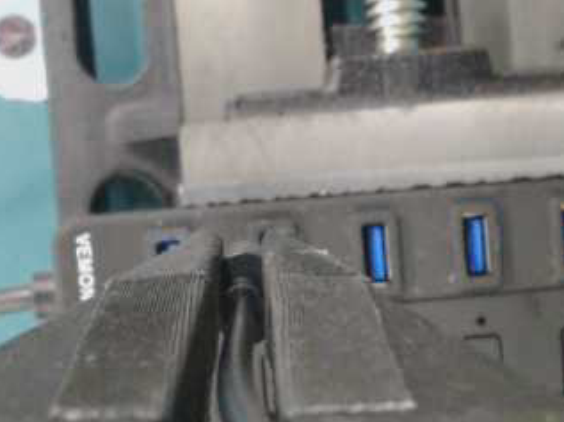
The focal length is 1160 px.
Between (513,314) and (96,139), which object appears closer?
(513,314)

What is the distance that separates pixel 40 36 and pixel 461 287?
0.121m

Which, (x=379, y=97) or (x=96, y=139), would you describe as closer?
(x=379, y=97)

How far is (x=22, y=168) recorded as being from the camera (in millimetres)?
282

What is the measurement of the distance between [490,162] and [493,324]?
0.109ft

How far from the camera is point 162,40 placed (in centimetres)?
27.4

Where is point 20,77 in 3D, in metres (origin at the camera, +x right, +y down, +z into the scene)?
(-0.064, -0.032, 0.282)

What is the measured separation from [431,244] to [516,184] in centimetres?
2.2

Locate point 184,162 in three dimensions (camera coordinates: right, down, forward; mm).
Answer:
(-20, -10, 233)

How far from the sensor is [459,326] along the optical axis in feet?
0.770

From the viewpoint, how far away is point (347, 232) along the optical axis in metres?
0.233

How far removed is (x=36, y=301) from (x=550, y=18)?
5.15 inches

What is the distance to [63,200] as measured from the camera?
27.4cm

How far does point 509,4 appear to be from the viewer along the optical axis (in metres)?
0.265

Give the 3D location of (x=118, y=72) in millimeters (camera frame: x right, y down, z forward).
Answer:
(-40, -34, 285)

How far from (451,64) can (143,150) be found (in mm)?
75

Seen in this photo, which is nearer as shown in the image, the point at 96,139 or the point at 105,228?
the point at 105,228

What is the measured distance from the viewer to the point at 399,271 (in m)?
0.233

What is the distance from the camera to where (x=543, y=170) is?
0.239 m

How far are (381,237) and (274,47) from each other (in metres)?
0.053

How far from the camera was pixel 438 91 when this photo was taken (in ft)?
0.793
